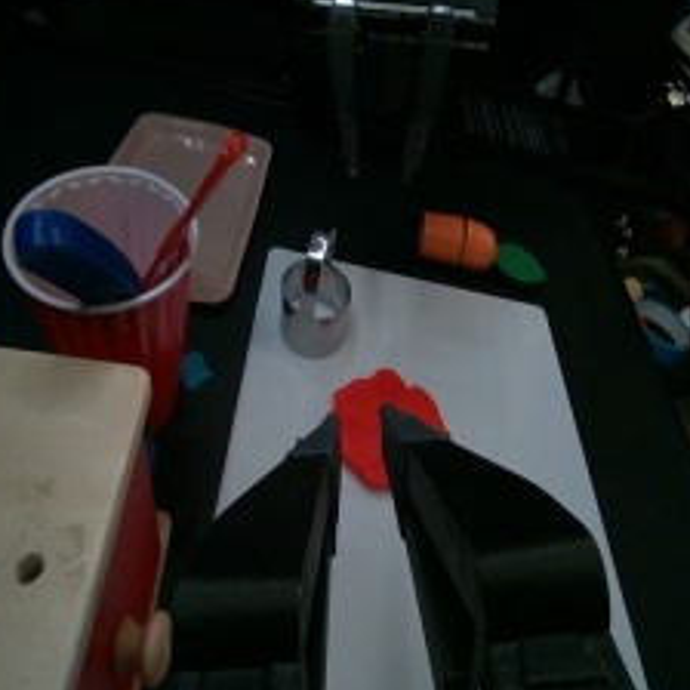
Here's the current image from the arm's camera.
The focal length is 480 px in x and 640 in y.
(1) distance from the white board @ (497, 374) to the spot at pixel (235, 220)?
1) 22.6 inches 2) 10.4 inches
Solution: 2
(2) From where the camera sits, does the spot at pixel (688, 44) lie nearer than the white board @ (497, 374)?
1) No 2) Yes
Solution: 1
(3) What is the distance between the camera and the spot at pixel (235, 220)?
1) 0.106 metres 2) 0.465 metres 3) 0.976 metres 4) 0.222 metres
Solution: 2
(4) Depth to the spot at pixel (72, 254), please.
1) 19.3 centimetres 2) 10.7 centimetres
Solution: 1
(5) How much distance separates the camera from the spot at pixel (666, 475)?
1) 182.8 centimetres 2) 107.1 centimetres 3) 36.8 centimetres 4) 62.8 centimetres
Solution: 3
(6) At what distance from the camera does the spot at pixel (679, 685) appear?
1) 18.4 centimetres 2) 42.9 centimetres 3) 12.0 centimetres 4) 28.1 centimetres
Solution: 4
